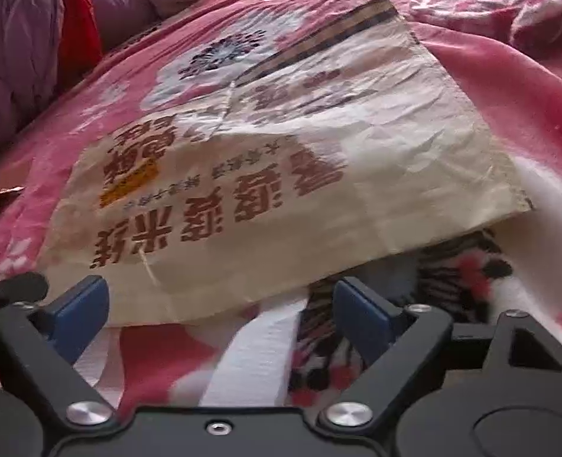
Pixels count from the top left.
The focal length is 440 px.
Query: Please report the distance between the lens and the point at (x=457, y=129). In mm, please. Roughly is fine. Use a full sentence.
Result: Looking through the camera, the point at (x=457, y=129) is about 199 millimetres away.
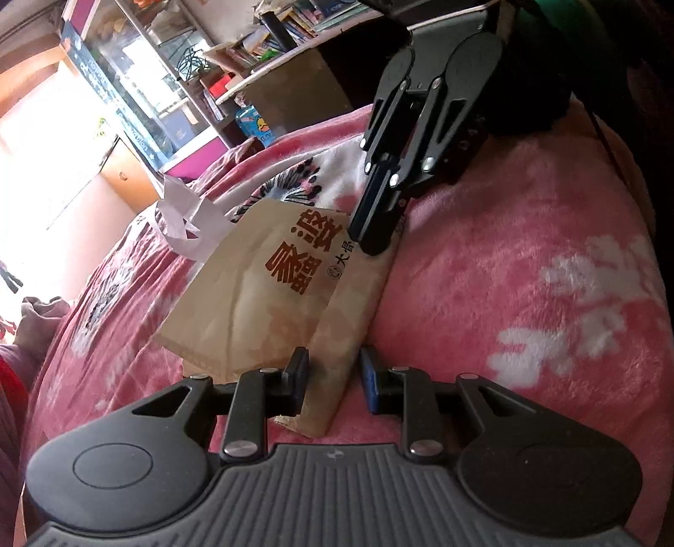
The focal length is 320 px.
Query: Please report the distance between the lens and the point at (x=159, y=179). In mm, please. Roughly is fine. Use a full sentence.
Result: Looking through the camera, the point at (x=159, y=179) is about 1987 millimetres away.
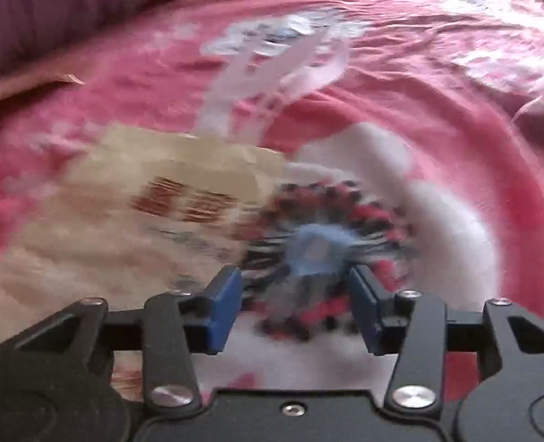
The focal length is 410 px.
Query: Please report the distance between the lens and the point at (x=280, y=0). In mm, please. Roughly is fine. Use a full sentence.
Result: Looking through the camera, the point at (x=280, y=0) is about 692 millimetres away.
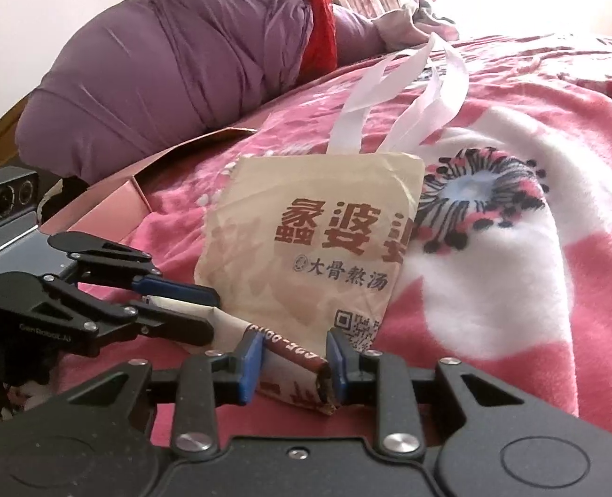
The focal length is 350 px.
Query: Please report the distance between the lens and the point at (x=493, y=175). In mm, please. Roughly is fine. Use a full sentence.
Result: Looking through the camera, the point at (x=493, y=175) is about 188 millimetres away.
